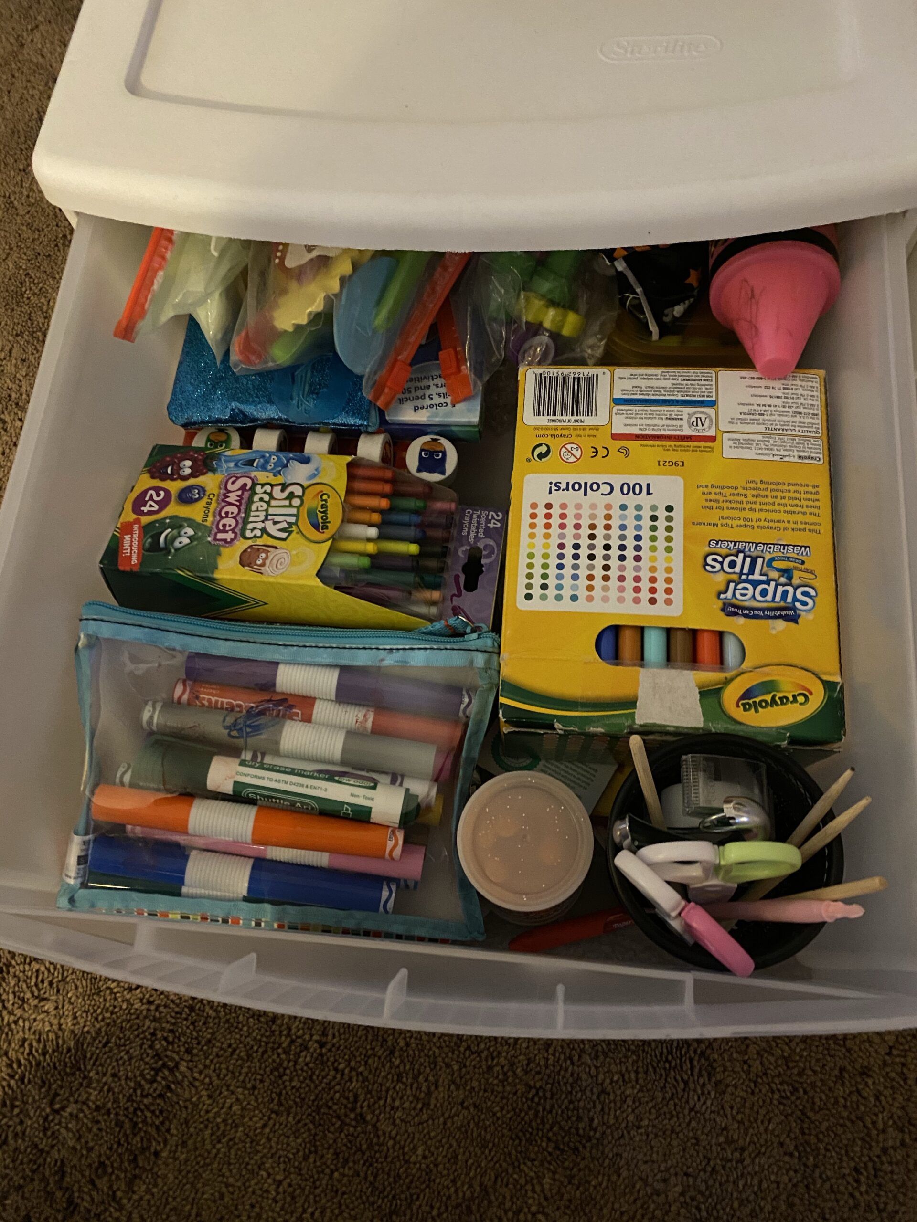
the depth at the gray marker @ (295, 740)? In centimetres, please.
56.2cm
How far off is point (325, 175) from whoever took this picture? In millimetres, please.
524mm
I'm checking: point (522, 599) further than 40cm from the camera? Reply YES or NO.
YES
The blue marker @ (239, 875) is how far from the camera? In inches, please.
21.6in
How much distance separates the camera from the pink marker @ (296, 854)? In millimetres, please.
551mm
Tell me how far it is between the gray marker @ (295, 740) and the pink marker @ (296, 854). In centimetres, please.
4.9cm
